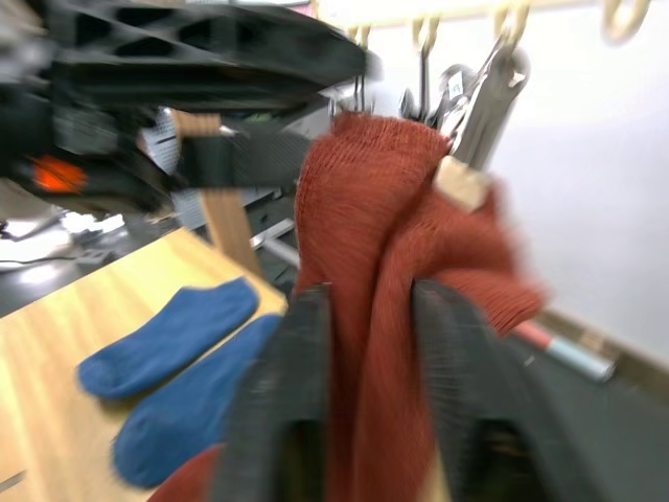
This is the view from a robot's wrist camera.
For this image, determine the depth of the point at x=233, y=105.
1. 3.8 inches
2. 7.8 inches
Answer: 1
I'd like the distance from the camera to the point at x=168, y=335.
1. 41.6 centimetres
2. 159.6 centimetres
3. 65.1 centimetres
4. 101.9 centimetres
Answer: 1
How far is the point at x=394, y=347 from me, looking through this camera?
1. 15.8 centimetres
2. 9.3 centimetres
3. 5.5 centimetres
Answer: 2
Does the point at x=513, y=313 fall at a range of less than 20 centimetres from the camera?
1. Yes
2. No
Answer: 1
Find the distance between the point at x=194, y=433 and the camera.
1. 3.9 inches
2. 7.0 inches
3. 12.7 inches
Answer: 3
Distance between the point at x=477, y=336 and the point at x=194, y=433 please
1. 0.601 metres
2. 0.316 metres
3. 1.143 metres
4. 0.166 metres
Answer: 2
